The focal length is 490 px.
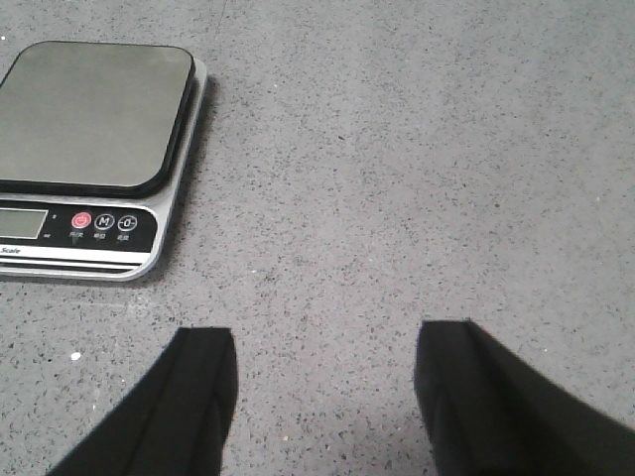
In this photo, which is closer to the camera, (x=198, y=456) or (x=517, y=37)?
(x=198, y=456)

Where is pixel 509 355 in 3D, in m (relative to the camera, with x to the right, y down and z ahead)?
(0.036, 0.024, 0.091)

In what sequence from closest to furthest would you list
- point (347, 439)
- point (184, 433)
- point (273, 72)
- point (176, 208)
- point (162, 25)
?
point (184, 433) < point (347, 439) < point (176, 208) < point (273, 72) < point (162, 25)

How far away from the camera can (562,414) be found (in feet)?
0.24

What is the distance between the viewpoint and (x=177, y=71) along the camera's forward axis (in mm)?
373

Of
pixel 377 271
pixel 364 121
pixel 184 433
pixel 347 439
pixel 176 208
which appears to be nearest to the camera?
pixel 184 433

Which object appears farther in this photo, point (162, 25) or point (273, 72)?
point (162, 25)

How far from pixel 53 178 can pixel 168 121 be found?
83 mm

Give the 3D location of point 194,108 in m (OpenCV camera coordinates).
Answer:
(-0.091, -0.090, 0.372)

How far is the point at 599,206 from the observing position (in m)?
0.35

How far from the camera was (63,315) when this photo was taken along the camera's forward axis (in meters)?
0.30

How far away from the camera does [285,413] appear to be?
0.886 ft

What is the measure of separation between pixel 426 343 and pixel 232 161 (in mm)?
293

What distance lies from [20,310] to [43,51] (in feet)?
0.68

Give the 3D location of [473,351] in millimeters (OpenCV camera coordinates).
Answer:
(32, 25, 97)

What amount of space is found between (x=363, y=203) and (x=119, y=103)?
0.622 feet

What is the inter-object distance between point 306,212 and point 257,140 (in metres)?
0.08

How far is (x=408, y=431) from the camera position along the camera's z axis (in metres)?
0.27

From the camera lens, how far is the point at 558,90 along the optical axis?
16.77 inches

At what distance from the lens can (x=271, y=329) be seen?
29.7 cm

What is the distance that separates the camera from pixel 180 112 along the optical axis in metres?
0.35

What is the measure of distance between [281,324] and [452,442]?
0.728 feet

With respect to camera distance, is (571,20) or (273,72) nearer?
(273,72)
